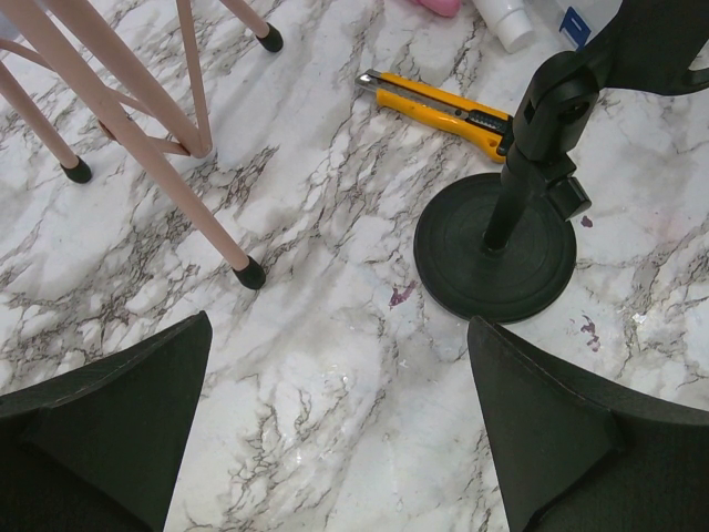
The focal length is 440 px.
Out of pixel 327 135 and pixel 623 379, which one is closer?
pixel 623 379

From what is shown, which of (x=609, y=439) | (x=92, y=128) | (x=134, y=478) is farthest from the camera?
(x=92, y=128)

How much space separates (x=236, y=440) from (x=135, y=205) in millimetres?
224

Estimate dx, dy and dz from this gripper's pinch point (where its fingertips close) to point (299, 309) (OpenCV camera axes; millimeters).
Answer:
(-38, 11, 186)

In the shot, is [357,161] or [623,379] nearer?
[623,379]

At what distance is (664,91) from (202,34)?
42.5 centimetres

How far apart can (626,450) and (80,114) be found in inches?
20.18

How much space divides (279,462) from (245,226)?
186 millimetres

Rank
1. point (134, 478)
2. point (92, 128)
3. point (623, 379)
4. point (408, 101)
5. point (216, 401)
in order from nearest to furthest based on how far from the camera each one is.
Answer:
1. point (134, 478)
2. point (623, 379)
3. point (216, 401)
4. point (408, 101)
5. point (92, 128)

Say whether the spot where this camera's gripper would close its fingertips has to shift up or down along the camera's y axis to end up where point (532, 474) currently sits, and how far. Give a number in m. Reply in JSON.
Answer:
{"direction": "down", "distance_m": 0.027}

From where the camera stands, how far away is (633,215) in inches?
12.46

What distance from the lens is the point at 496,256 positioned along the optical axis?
30.6cm

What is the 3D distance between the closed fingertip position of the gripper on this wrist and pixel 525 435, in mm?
70

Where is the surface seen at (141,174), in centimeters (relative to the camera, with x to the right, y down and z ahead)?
(-19.8, -8.8, 39.3)

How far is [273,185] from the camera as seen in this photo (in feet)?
1.210

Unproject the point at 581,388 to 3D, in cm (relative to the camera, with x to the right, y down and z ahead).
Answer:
(4.4, 2.3, 8.4)

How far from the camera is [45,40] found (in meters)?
0.185

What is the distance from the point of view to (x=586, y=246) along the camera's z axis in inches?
12.43

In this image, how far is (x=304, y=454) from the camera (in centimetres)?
30.6

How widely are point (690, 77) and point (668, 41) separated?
19 millimetres

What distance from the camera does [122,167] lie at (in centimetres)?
39.8

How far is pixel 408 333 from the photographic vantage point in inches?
12.52

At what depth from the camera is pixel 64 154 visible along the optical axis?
361mm

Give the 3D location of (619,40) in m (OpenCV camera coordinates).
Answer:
(0.080, -0.071, 0.132)

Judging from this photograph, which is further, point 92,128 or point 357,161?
point 92,128

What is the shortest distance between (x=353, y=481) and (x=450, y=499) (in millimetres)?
65

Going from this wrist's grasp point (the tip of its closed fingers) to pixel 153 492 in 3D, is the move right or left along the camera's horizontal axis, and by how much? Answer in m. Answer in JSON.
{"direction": "left", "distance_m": 0.044}
